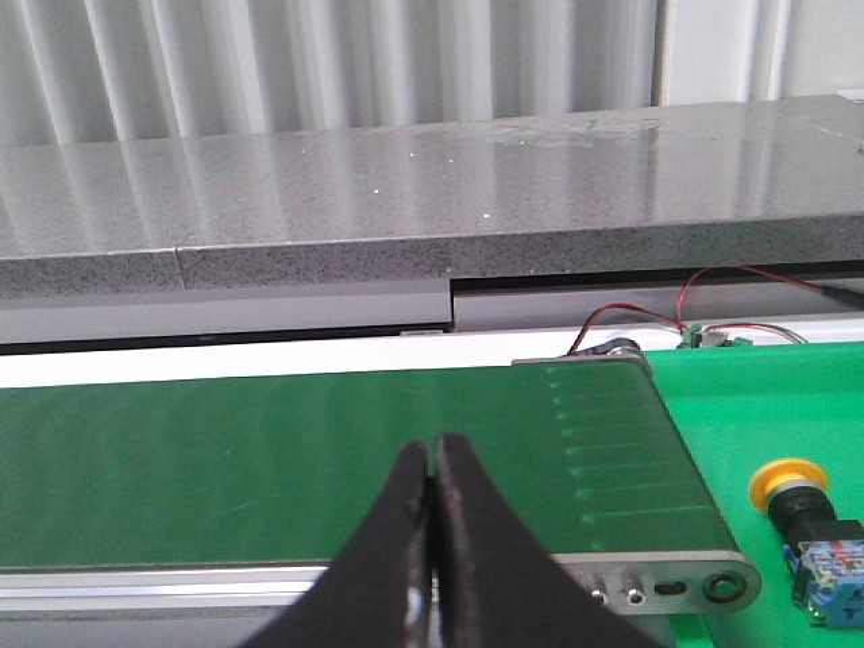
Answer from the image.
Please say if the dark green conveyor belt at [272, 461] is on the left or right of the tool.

Left.

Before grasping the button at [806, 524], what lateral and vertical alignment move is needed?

Right: 176 millimeters, down: 138 millimeters.

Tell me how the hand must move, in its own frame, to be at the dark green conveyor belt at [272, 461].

Left: 81 millimeters, down: 114 millimeters, forward: 182 millimeters.

